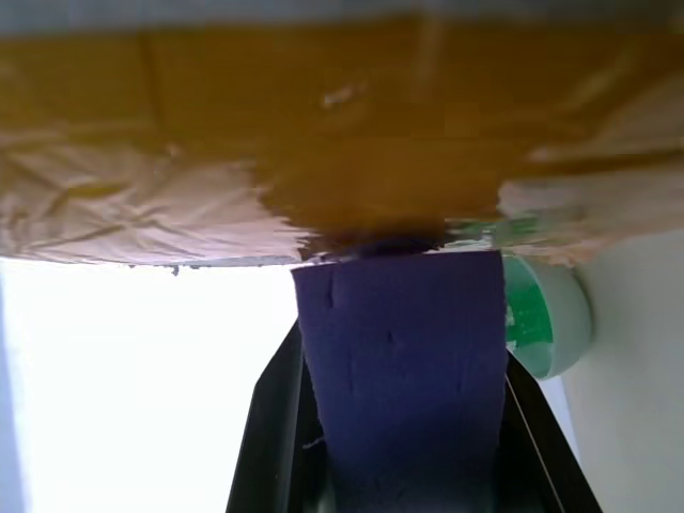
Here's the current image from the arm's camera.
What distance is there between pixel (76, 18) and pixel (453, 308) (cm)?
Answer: roughly 4.9 cm
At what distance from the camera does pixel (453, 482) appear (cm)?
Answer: roughly 6.4 cm
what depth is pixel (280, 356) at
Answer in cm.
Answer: roughly 6.9 cm
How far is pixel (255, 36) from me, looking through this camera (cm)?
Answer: roughly 2.9 cm
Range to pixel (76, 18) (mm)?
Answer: roughly 28 mm
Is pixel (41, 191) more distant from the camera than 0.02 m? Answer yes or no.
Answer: yes
